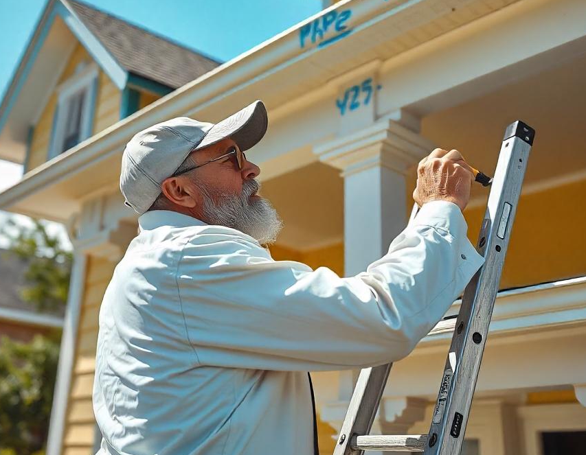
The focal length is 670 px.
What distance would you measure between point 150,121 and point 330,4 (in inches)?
54.6

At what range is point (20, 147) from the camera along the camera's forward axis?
7682 mm

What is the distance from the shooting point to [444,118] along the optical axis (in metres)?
3.90

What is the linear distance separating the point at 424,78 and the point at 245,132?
1873 mm

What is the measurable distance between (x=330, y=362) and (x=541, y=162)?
3640 mm

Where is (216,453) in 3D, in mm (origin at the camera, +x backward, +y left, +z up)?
(-1341, 155, -457)

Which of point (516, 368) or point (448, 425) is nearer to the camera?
point (448, 425)

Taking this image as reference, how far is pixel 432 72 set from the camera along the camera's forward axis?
3332 mm

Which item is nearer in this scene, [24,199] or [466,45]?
[466,45]

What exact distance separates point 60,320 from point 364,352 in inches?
692

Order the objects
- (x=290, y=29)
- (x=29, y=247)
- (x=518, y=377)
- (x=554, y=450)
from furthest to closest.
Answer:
1. (x=29, y=247)
2. (x=554, y=450)
3. (x=290, y=29)
4. (x=518, y=377)

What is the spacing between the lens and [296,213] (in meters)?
5.65

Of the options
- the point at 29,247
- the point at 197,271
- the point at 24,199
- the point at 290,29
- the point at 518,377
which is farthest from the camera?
the point at 29,247

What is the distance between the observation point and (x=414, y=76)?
340 cm

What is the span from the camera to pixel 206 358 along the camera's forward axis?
140 cm

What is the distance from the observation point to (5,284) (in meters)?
19.2

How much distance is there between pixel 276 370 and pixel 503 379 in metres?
1.75

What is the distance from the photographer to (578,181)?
4.81 m

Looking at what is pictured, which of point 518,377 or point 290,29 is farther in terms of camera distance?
point 290,29

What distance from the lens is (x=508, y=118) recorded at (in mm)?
3946

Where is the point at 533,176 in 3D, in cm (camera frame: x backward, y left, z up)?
(-485, -171, 36)

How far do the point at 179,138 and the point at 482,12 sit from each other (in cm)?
195

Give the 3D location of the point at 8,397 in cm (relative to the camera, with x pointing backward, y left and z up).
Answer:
(-1363, 585, -349)
